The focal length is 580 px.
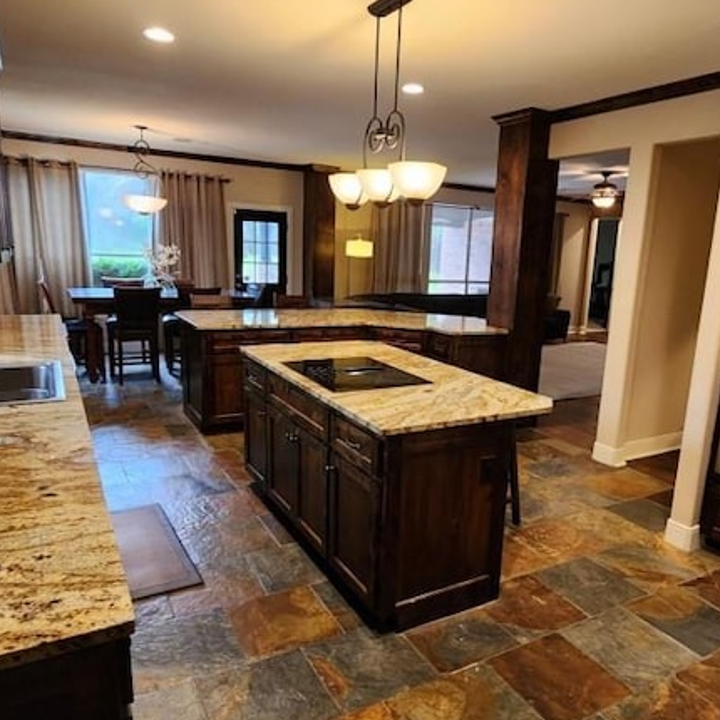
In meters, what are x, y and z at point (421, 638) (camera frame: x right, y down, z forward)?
(0.25, 1.11, 2.27)

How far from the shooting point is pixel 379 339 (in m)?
5.16

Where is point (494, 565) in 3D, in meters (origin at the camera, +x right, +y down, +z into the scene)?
(0.60, 0.90, 2.50)

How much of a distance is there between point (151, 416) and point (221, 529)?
2.32 metres

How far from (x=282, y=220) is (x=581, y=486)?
6.13m

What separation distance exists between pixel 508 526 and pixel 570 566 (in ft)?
1.57

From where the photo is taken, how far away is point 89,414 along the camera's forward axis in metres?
5.17

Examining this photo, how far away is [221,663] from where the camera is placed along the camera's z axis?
213cm

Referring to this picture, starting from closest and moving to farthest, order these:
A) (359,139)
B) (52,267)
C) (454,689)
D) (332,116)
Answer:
(454,689) → (332,116) → (359,139) → (52,267)

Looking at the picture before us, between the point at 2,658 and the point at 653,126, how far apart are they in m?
4.28

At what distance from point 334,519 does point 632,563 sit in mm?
1561

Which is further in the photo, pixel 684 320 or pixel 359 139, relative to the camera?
pixel 359 139

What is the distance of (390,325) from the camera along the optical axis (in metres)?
5.06

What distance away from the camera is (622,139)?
3983mm

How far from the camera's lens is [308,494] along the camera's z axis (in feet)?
9.19

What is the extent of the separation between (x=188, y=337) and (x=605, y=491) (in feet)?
11.4

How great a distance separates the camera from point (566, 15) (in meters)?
2.72

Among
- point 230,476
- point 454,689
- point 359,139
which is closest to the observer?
point 454,689

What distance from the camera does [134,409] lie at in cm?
538

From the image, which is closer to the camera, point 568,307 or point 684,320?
point 684,320

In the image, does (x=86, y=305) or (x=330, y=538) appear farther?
(x=86, y=305)

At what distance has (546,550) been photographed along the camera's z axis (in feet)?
9.76

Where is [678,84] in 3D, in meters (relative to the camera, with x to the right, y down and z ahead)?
(1.98, -1.70, 3.55)
